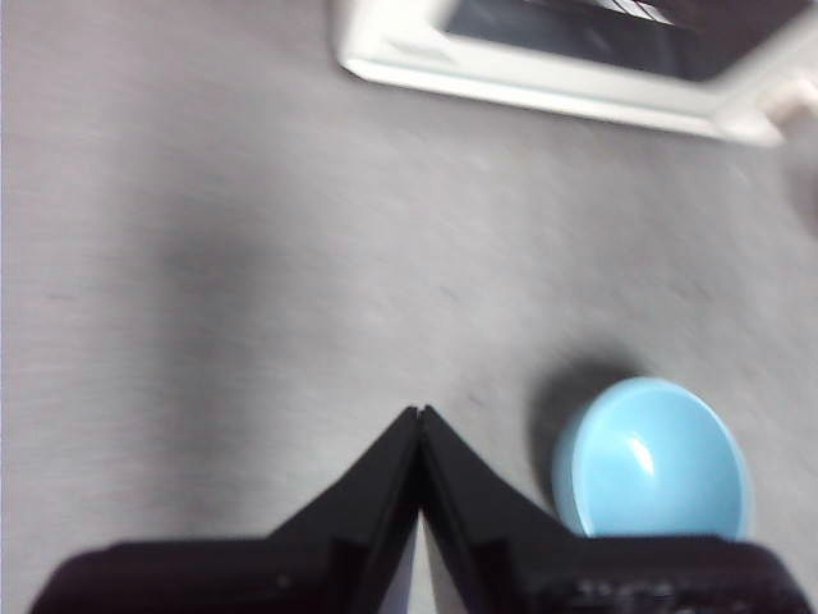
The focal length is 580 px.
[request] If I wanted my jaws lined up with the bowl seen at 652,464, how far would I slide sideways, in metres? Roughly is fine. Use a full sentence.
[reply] I need to move sideways to line up with the bowl seen at 652,464, and the move is 0.15 metres to the right.
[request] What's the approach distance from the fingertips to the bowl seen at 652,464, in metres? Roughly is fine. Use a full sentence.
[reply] For the fingertips to be even with the bowl seen at 652,464, the arm must advance 0.22 metres.
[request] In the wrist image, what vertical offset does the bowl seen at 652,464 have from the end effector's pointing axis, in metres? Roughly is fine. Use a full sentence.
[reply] To bring the jaws onto the bowl seen at 652,464 vertically in the wrist view, the gripper should travel 0.16 metres down.
